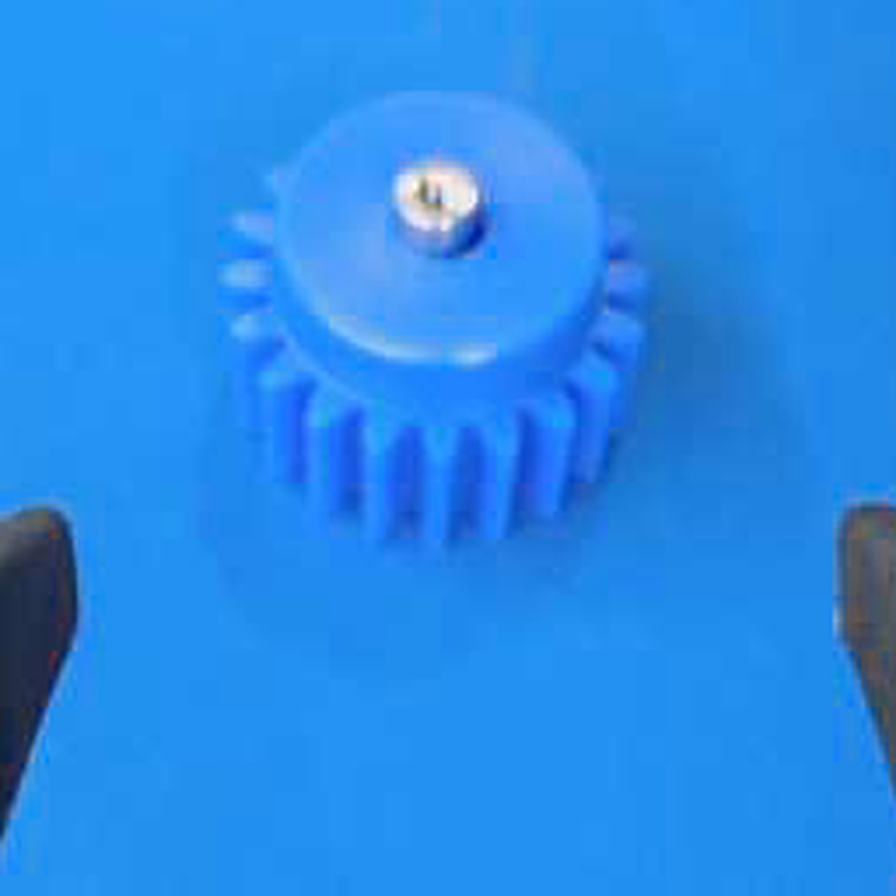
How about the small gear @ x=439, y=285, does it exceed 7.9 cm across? No
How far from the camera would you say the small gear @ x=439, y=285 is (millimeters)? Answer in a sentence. The distance between the lens and the small gear @ x=439, y=285 is 334 mm.
